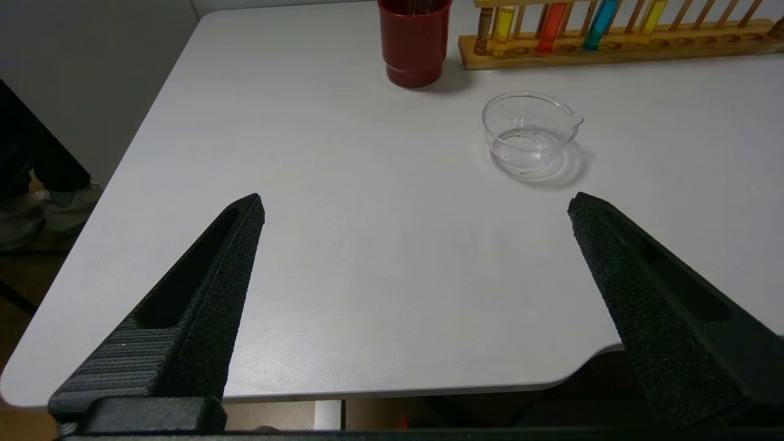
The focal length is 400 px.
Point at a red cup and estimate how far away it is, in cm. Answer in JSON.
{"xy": [414, 34], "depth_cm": 42.6}
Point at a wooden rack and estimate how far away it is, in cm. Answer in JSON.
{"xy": [701, 38], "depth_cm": 47.1}
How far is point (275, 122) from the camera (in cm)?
44.9
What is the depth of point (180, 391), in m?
0.071
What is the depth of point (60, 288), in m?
0.329
